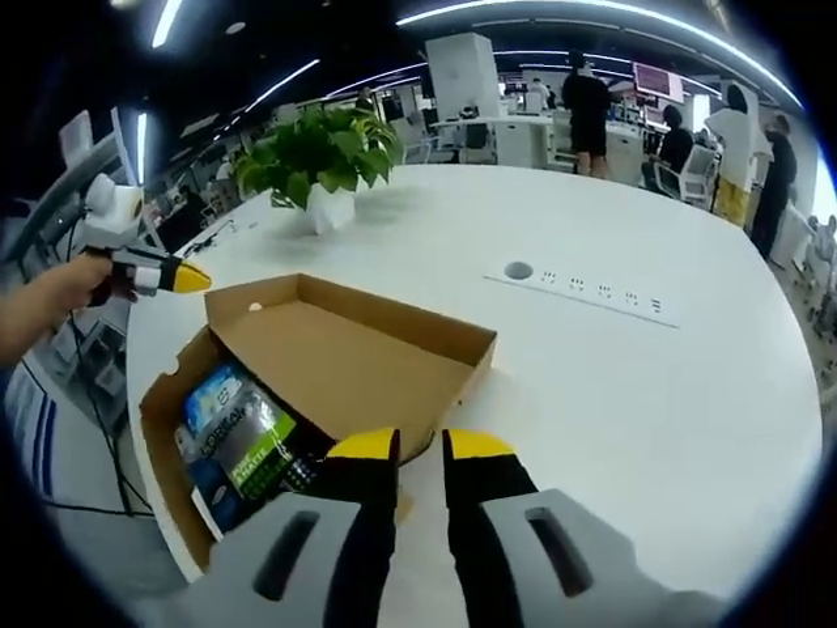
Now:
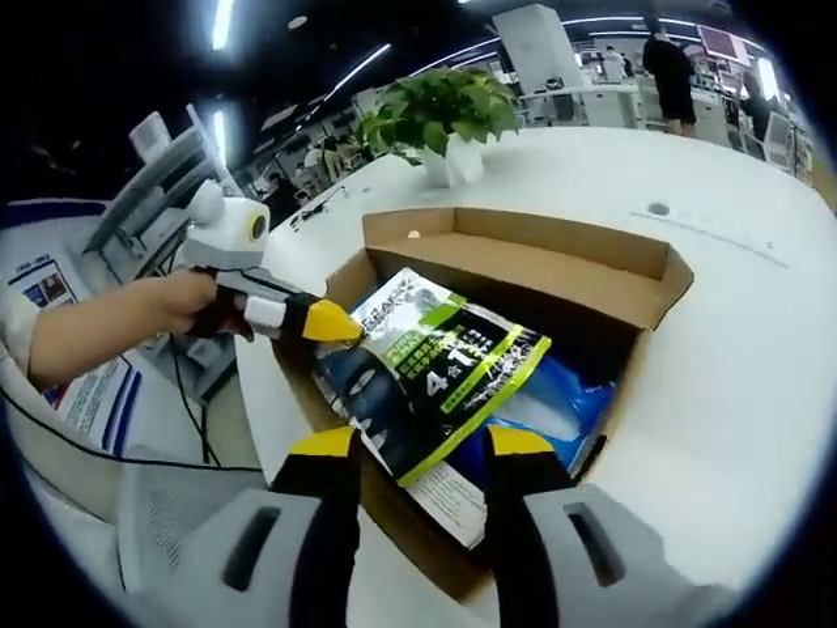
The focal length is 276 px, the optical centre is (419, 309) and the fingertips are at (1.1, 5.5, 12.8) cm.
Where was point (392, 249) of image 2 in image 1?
[224, 336]
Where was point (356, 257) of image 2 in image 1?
[199, 335]
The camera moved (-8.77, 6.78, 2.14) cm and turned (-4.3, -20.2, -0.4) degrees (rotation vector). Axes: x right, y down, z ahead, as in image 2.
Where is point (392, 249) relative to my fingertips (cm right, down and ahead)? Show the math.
In image 1: (224, 336)
Lens distortion: too large to triangulate
Depth ≈ 28.3 cm
Right of the camera ≈ -2.8 cm
Down from the camera ≈ -6.3 cm
Offset = (right, down, depth) - fingertips = (-2.8, -6.3, 28.3) - (1.1, 5.5, 12.8) = (-3.9, -11.8, 15.5) cm
Would closing now pinch that exact spot? no
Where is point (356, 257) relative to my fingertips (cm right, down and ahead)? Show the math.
In image 1: (199, 335)
Lens distortion: too large to triangulate
Depth ≈ 30.8 cm
Right of the camera ≈ -7.3 cm
Down from the camera ≈ -6.0 cm
Offset = (right, down, depth) - fingertips = (-7.3, -6.0, 30.8) - (1.1, 5.5, 12.8) = (-8.4, -11.5, 18.0) cm
Would closing now pinch that exact spot? no
